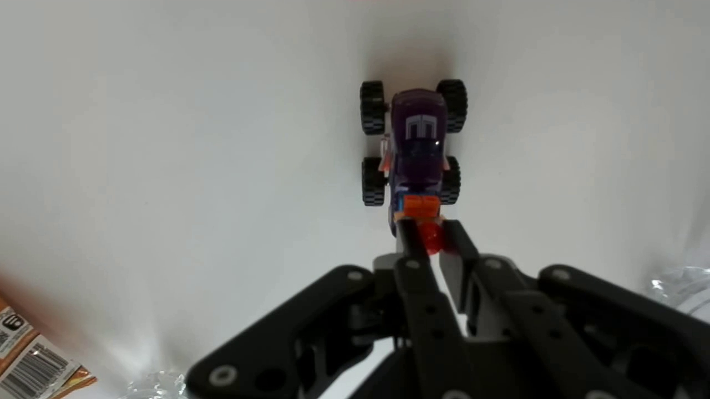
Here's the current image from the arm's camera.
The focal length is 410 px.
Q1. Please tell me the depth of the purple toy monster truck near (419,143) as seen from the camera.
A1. Close to 18.7 centimetres.

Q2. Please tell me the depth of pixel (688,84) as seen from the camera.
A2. Close to 22.2 centimetres.

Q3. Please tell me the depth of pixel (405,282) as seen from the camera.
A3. Close to 11.7 centimetres.

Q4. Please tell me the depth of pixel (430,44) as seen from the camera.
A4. Close to 21.3 centimetres.

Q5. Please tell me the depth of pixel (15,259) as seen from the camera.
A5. Close to 25.3 centimetres.

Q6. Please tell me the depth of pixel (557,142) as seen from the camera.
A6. Close to 23.2 centimetres.

